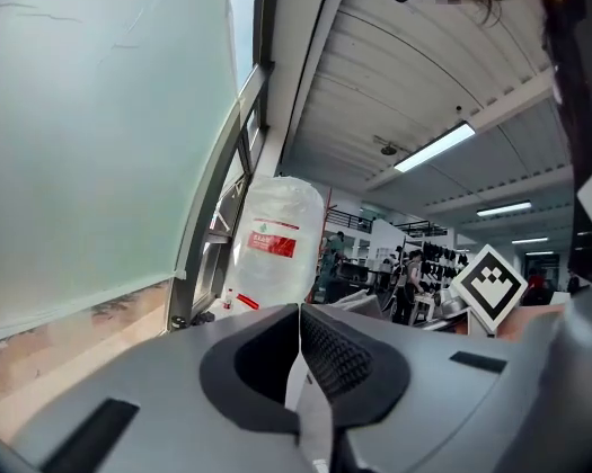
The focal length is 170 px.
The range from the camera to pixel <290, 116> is 1771 millimeters.
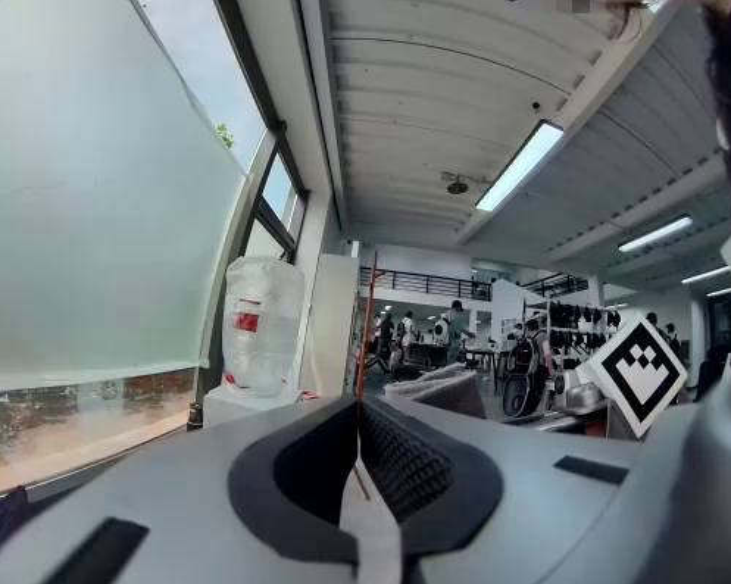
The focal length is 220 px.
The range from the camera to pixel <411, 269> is 4000 millimeters.
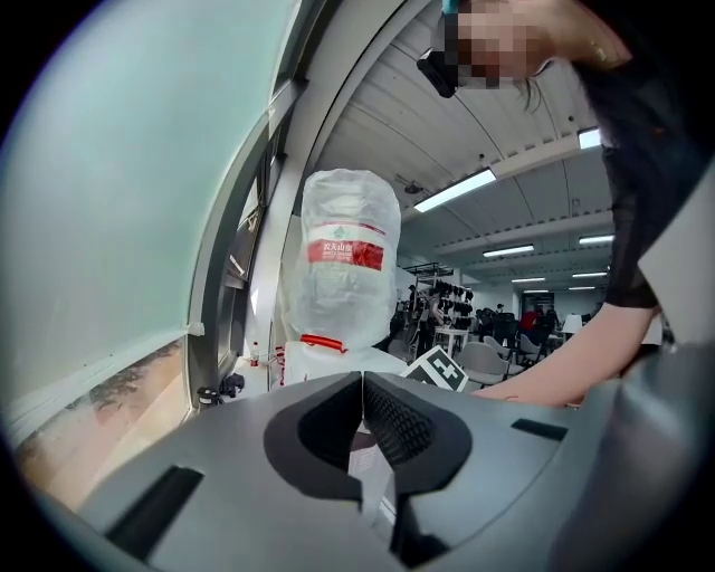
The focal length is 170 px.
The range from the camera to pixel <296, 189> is 1672 millimeters.
